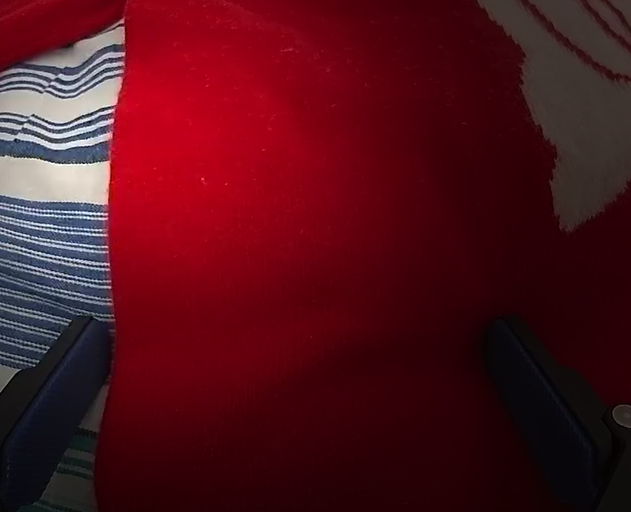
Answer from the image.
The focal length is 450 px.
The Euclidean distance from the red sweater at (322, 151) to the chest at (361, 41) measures 4.2 centimetres.
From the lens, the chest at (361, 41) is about 11.6 centimetres away.
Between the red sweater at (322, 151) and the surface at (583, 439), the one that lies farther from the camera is the red sweater at (322, 151).
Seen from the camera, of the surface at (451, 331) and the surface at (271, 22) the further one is the surface at (271, 22).
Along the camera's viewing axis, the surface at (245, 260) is 9.0 centimetres out.
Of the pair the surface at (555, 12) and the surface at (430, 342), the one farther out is the surface at (555, 12).
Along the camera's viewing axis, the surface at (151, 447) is 7.6 centimetres out.
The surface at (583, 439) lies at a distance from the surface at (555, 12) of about 13.6 centimetres.
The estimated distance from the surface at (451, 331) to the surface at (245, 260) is 4.3 centimetres.
